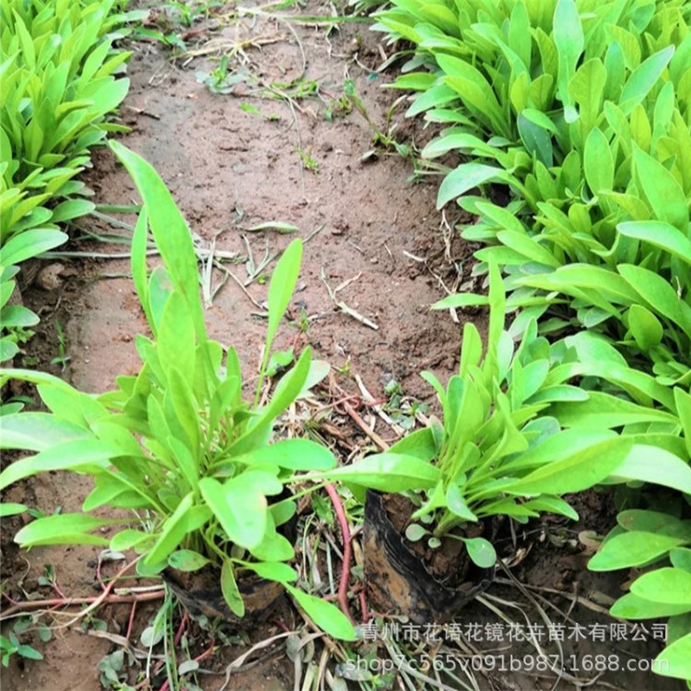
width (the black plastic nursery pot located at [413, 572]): 10.3 cm
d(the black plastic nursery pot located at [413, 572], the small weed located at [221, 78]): 77.9 cm
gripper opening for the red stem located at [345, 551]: 0.7 cm
